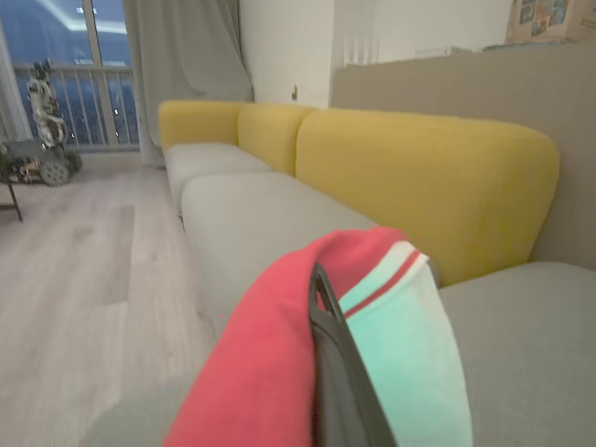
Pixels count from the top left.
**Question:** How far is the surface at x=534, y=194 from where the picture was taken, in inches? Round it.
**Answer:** About 30 inches.

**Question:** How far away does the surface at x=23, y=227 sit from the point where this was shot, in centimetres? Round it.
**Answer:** About 170 centimetres.

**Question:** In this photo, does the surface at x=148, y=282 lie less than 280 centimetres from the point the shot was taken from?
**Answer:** Yes.

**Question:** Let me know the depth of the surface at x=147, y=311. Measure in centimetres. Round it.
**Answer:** About 109 centimetres.

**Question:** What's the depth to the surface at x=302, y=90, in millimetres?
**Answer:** About 2121 millimetres.

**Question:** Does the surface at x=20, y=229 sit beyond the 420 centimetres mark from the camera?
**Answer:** No.

